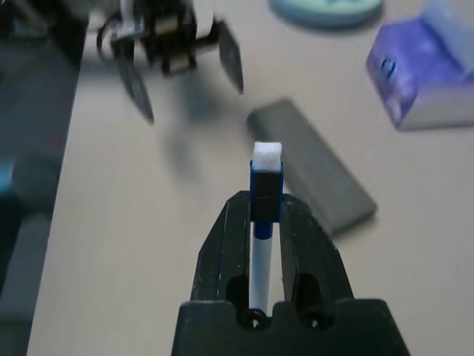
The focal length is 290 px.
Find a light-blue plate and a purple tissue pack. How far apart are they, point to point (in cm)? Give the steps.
Light-blue plate: pixel (331, 14), depth ≈ 41.3 cm
Purple tissue pack: pixel (425, 89), depth ≈ 29.8 cm
Gap across the image ≈ 15.4 cm
Depth gap = 41.3 - 29.8 = 11.5 cm
Total distance = √(gap across the image² + depth gap²) = √(15.4² + 11.5²) = 19.2 cm
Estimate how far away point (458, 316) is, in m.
0.23
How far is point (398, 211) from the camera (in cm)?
28.2
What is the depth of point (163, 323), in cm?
22.5
